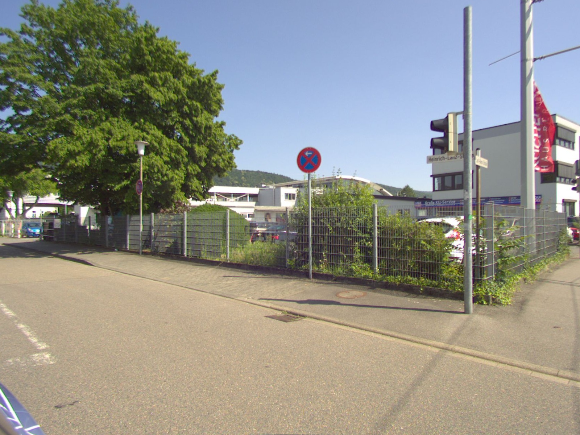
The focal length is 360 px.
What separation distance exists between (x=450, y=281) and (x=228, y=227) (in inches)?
305

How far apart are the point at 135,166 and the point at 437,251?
1287cm

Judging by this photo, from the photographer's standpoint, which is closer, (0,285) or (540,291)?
(540,291)

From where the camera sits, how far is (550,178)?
131ft

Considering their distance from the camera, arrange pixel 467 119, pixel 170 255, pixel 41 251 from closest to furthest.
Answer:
1. pixel 467 119
2. pixel 170 255
3. pixel 41 251

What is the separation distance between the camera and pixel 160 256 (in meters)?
13.6

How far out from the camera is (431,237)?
7.51 metres

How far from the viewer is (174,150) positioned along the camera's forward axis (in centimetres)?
1618

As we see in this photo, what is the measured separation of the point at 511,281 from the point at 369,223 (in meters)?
2.89

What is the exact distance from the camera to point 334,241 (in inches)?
335

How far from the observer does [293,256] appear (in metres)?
9.01

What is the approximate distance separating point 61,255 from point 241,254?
1068 centimetres

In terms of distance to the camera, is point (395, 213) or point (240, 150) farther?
point (240, 150)

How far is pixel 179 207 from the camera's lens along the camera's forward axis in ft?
48.9

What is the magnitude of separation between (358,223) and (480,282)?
278 cm

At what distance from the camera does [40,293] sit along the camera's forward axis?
24.7 feet

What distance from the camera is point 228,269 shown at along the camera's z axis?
10303 millimetres

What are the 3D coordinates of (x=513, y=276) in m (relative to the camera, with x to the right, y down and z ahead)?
(4.28, 1.09, 6.92)

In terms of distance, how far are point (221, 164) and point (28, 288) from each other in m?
14.8

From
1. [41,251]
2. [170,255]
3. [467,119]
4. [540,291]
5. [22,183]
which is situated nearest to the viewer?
[467,119]

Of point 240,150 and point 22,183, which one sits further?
point 22,183

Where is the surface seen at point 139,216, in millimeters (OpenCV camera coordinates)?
(-7020, -61, 16846)

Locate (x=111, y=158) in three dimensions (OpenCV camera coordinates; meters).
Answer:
(-8.28, -2.64, 16.79)
